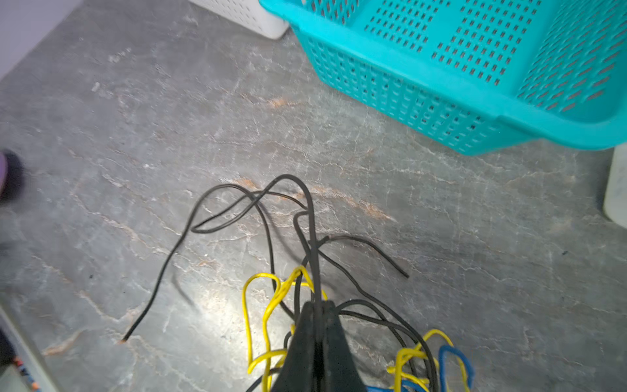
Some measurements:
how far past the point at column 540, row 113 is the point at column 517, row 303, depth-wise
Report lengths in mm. Something like 67 mm.
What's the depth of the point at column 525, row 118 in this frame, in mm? Maybe 119 mm.
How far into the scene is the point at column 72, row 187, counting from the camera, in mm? 269 mm, roughly.
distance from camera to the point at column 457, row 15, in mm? That's 267 mm.
